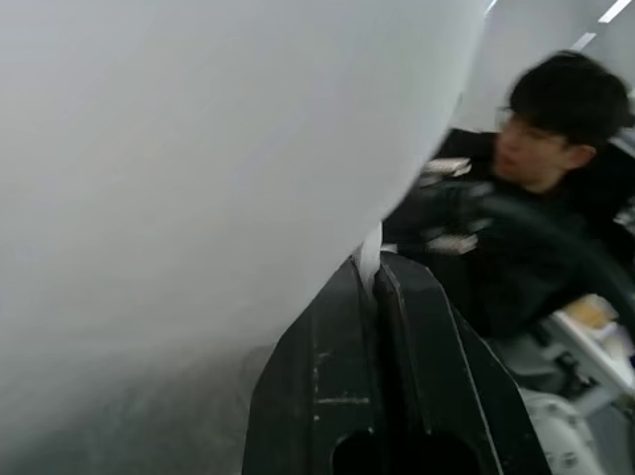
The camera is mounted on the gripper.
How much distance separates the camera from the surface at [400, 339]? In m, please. 0.068
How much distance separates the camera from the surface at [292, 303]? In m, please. 0.078
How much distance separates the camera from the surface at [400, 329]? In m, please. 0.070
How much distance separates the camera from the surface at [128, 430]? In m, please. 0.079
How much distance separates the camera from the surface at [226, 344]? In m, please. 0.079
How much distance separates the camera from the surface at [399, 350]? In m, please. 0.067
